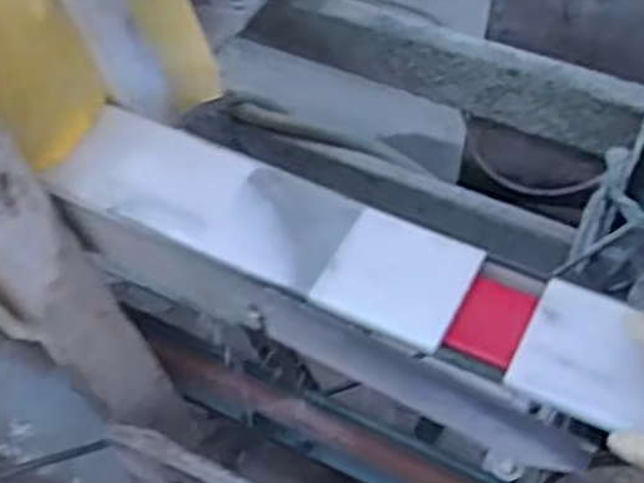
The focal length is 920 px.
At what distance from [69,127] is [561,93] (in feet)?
2.48

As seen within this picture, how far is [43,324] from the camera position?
2.429 ft

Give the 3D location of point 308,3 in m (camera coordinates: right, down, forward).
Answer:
(-0.021, -0.350, 1.372)

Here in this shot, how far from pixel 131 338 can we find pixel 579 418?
1.311 feet

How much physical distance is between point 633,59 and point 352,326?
3.228ft

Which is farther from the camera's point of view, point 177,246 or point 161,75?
point 161,75

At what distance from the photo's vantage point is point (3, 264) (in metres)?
0.70

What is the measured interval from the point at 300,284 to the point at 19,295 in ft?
0.74

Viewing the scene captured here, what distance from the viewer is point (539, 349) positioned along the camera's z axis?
0.65 meters

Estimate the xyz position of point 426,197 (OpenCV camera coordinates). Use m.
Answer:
(0.175, -0.074, 1.573)

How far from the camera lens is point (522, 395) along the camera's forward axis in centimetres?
62.8

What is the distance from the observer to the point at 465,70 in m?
1.35

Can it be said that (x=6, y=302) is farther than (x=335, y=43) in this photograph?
No

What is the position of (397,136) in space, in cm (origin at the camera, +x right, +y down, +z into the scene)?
(15.8, -22.2, 197.3)

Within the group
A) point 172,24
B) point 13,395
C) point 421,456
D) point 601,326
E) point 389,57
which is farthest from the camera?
point 13,395

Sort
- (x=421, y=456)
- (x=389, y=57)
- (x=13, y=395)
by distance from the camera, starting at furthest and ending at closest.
(x=13, y=395) > (x=389, y=57) > (x=421, y=456)

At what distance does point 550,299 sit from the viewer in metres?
0.68

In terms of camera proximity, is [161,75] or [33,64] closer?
[33,64]

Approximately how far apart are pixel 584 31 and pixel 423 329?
980 mm

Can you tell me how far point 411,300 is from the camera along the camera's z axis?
2.242 feet

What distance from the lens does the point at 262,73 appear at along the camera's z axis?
2.03 metres

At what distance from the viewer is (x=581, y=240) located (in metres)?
1.20

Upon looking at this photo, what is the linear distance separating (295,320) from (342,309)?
51mm
